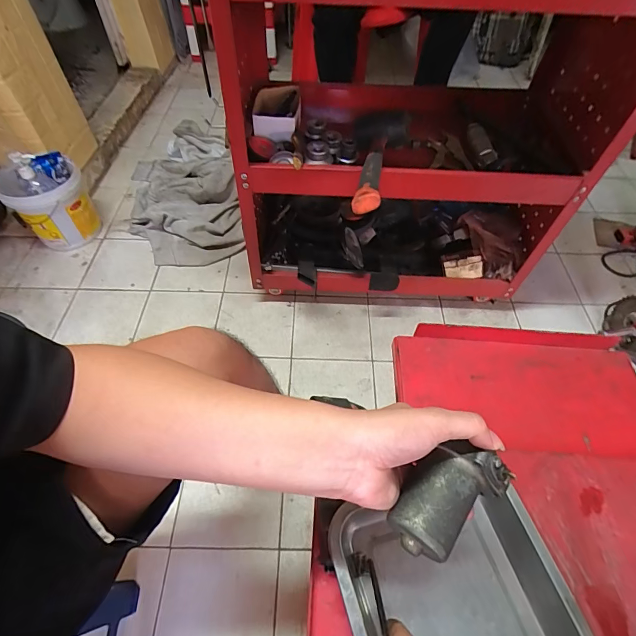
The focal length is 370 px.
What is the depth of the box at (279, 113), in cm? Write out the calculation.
Opposite edges: (276, 86), (276, 142)
Physical size ~ 12.4 cm
Apparent size = 142 - 86 = 56 px
Depth = focal length * physical size / apparent size = 370 * 12.4 / 56 = 81.9 cm
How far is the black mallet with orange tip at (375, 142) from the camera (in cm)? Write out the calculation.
Opposite edges: (379, 111), (376, 210)
Physical size ~ 18.7 cm
Apparent size = sqrt((379 - 376)**2 + (210 - 111)**2) = 99 px
Depth = focal length * physical size / apparent size = 370 * 18.7 / 99 = 69.9 cm
